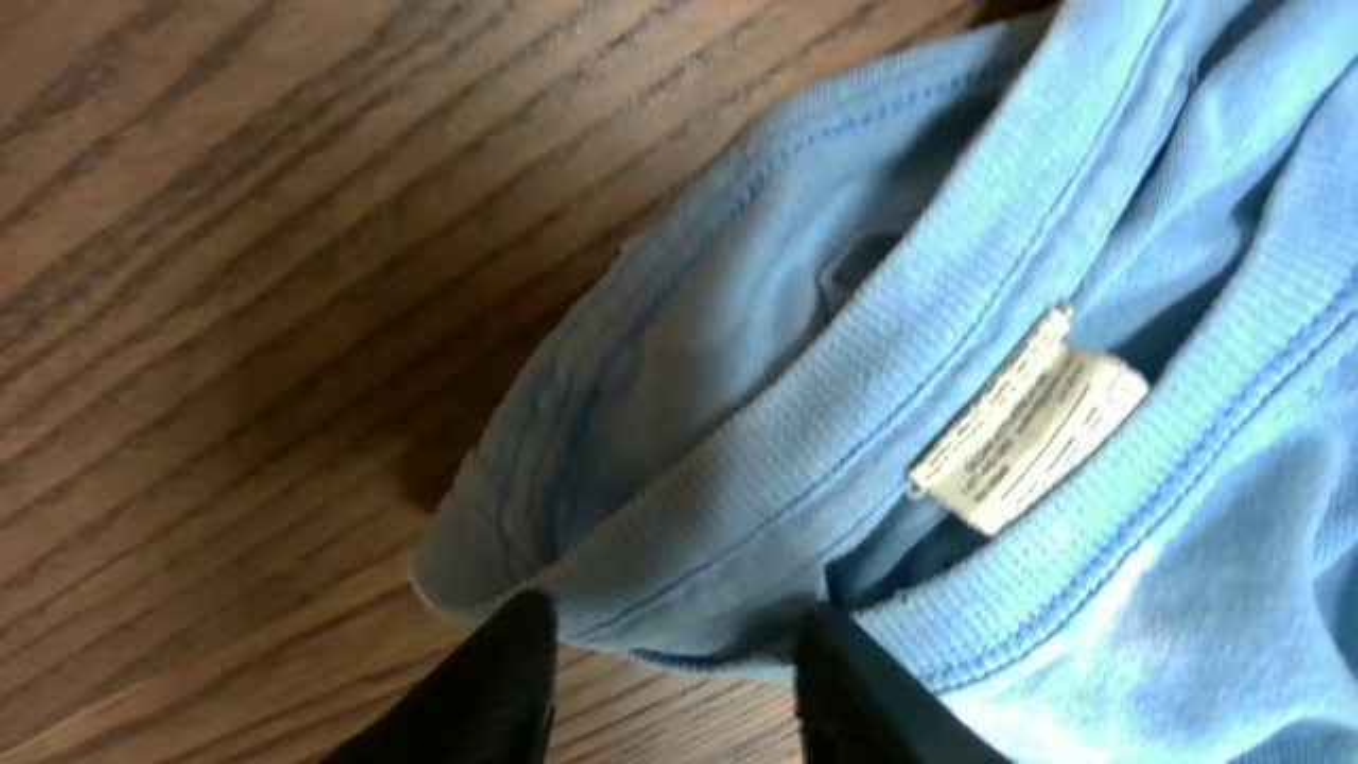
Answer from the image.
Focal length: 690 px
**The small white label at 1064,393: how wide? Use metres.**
0.016

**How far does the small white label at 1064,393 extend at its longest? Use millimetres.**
28

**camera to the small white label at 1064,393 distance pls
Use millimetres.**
92

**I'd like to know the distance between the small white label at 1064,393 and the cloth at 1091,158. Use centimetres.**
3.2

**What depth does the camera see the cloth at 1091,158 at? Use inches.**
3.6

